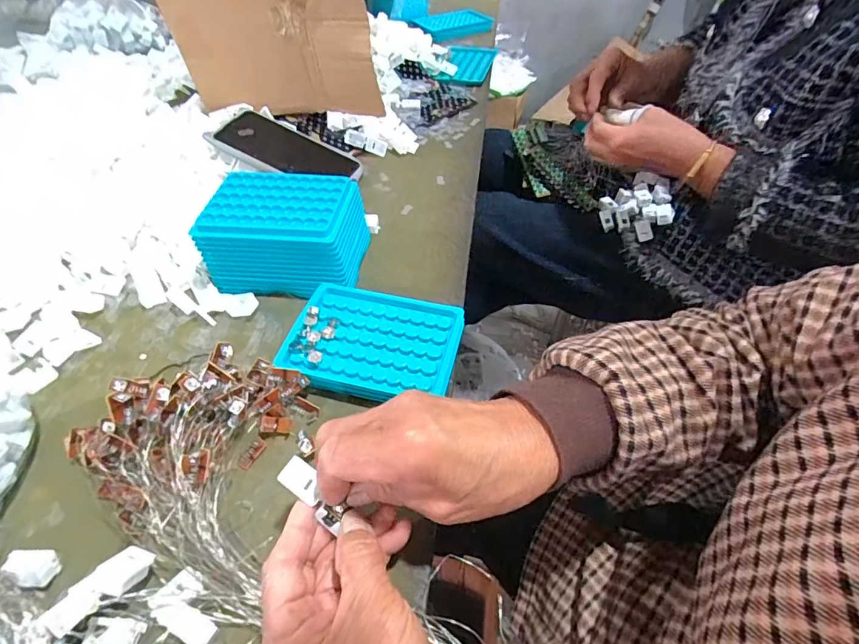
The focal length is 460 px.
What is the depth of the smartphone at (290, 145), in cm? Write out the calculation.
Edges: (230, 120), (357, 180)
Real size parallel to the image plane ≈ 16.9 cm
Size in the image = √((357 − 230)² + (180 − 120)²) = 140 px
Depth = focal length × real size / size in the image = 460 × 16.9 / 140 = 55.5 cm
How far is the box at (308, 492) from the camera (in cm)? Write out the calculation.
Edges: (280, 470), (339, 532)
Real size parallel to the image plane ≈ 4.9 cm
Size in the image = √((339 − 280)² + (532 − 470)²) = 86 px
Depth = focal length × real size / size in the image = 460 × 4.9 / 86 = 26.2 cm
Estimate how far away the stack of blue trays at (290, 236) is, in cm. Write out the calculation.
Edges: (189, 232), (370, 232)
Real size parallel to the image plane ≈ 17.2 cm
Size in the image = 370 − 189 = 181 px
Depth = focal length × real size / size in the image = 460 × 17.2 / 181 = 43.7 cm
